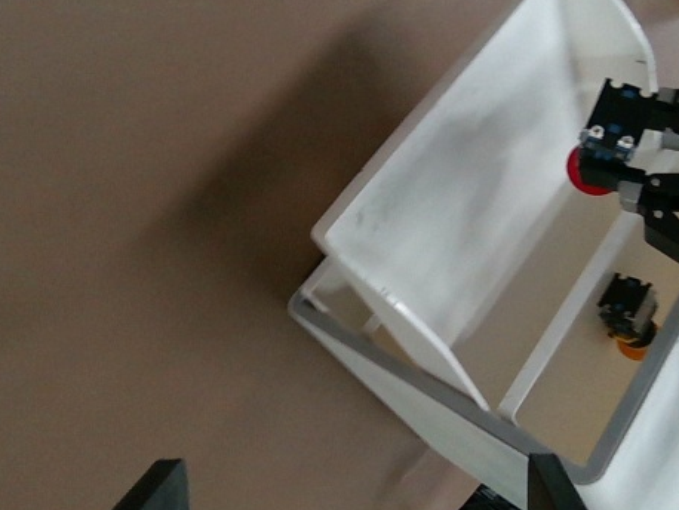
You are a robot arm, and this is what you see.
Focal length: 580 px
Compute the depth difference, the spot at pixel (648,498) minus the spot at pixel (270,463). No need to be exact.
-159 mm.
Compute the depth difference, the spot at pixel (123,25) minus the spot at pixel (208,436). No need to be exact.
-143 mm.
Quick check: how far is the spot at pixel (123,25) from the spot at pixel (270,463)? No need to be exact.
392 mm.
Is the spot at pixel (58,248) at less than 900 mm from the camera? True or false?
True.
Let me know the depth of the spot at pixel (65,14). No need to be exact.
324 mm.
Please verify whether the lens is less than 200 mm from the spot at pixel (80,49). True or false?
False.
